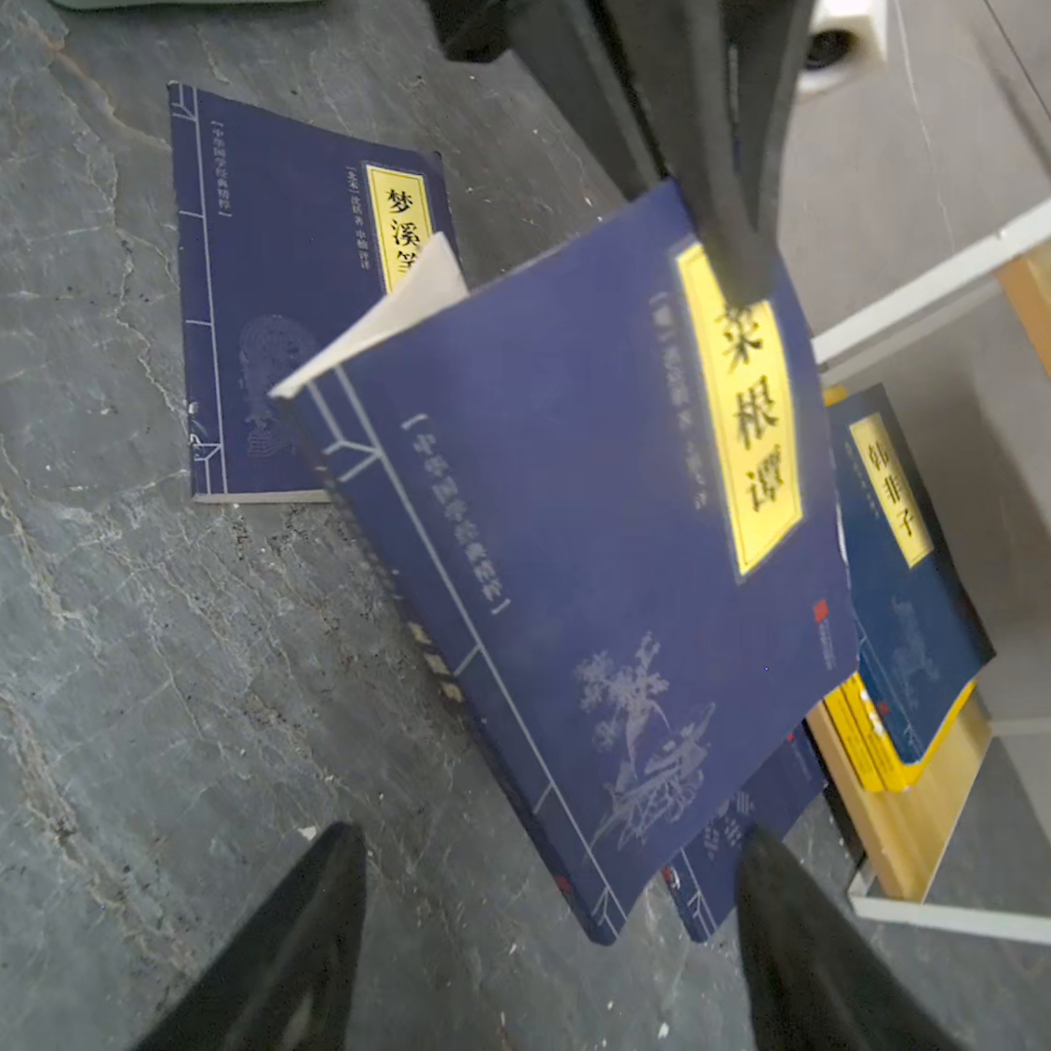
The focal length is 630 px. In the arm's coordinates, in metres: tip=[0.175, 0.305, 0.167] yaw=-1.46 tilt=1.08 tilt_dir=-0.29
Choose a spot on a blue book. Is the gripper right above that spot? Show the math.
Blue book: at (569, 432)
Where the gripper would land: (257, 846)
Gap right in the image: about 0.012 m
Gap up in the image: about 0.077 m
Image right, in the arm's axes = (cos(yaw), sin(yaw)) = (cos(-1.46), sin(-1.46)) = (0.111, -0.994)
Image up, in the arm's axes = (-sin(yaw), cos(yaw)) = (0.994, 0.111)
Move = gap right * image right + gap up * image up = 0.012 * (0.111, -0.994) + 0.077 * (0.994, 0.111) = (0.078, -0.003) m
New position = tip + move = (0.175, 0.305) + (0.078, -0.003) = (0.253, 0.302) m
Length of the move = sqrt(0.078^2 + (-0.003)^2) = 0.078 m
Lined up (within 0.02 m)? 0.078 >= 0.02, so no
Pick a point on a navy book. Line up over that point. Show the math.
Navy book: at (922, 641)
Where the gripper would land: (257, 846)
Gap right in the image: about 0.332 m
Gap up in the image: about 0.097 m
Image right, in the arm's axes = (cos(yaw), sin(yaw)) = (cos(-1.46), sin(-1.46)) = (0.111, -0.994)
Image up, in the arm's axes = (-sin(yaw), cos(yaw)) = (0.994, 0.111)
Move = gap right * image right + gap up * image up = 0.332 * (0.111, -0.994) + 0.097 * (0.994, 0.111) = (0.133, -0.319) m
New position = tip + move = (0.175, 0.305) + (0.133, -0.319) = (0.308, -0.014) m
Length of the move = sqrt(0.133^2 + (-0.319)^2) = 0.346 m
Lined up before moving (within 0.02 m)? 0.346 >= 0.02, so no
